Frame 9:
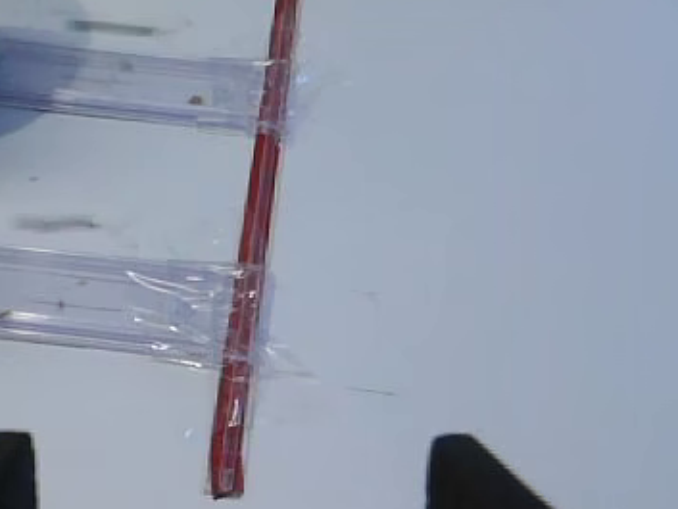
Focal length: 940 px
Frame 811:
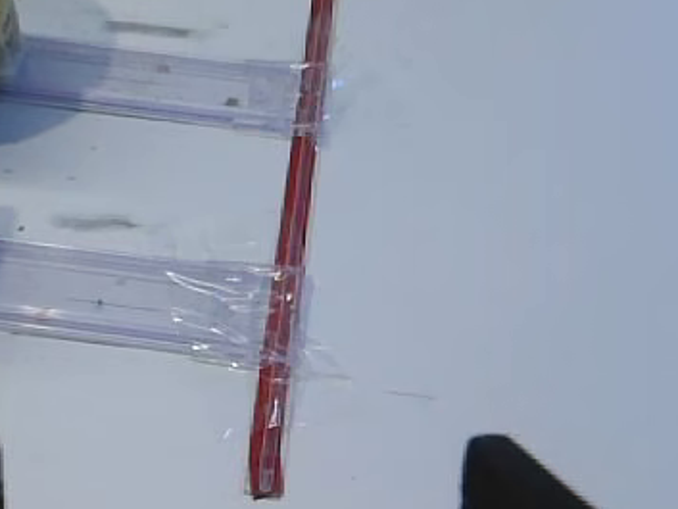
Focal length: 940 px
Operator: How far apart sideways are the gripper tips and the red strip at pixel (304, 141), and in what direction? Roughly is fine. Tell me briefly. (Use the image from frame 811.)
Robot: 0.03 metres right, roughly.
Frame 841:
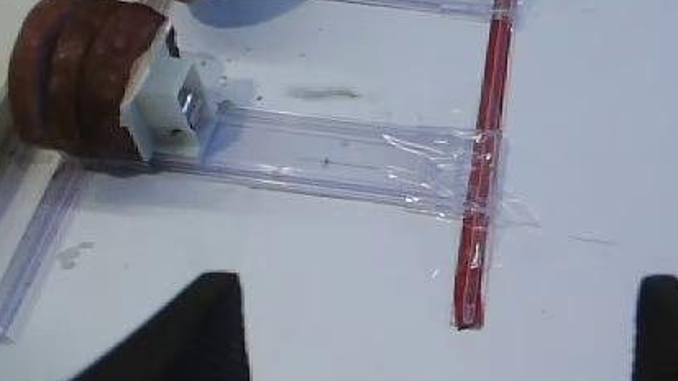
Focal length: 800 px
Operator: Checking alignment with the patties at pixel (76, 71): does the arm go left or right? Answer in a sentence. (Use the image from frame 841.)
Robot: It's left for the patties at pixel (76, 71).
